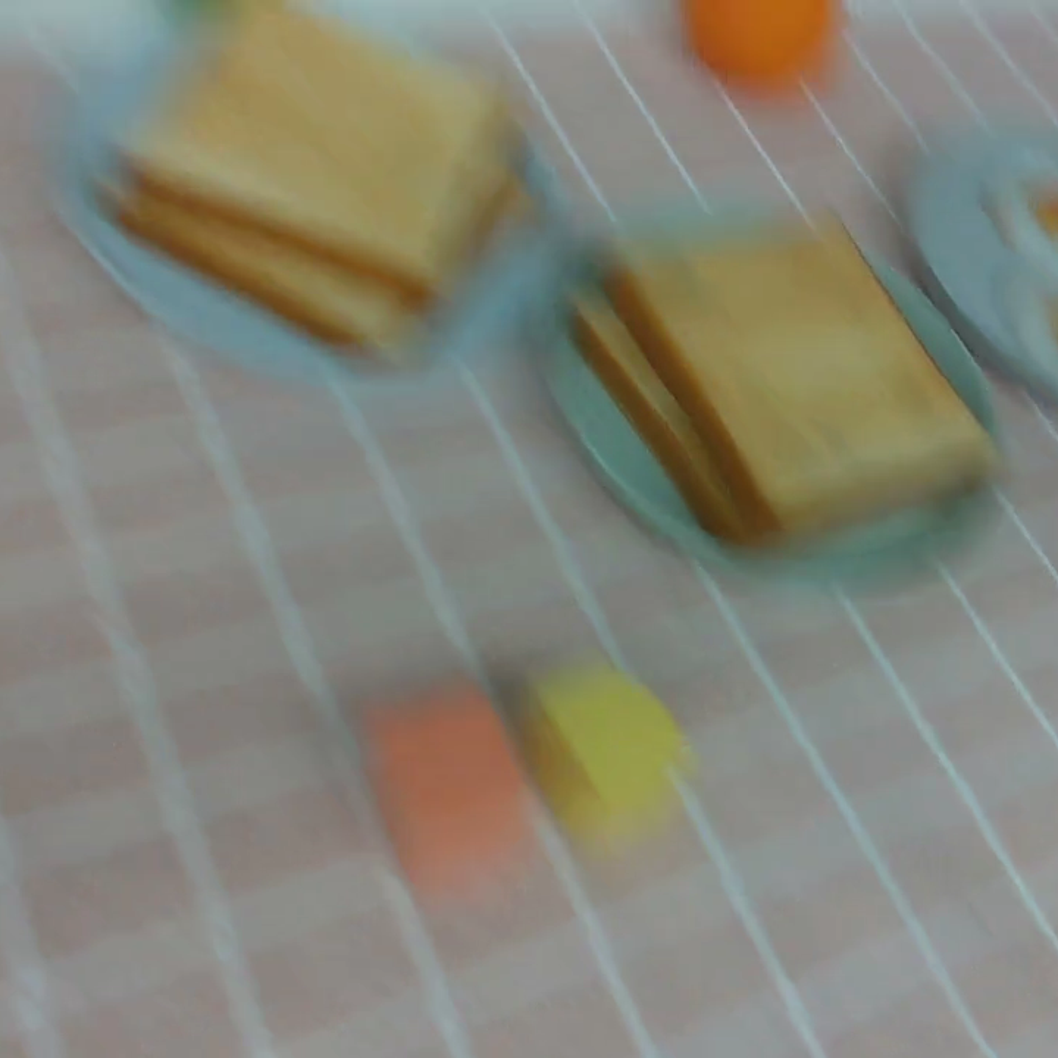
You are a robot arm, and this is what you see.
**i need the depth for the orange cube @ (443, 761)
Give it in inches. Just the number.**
14.2

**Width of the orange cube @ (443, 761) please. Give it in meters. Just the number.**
0.038

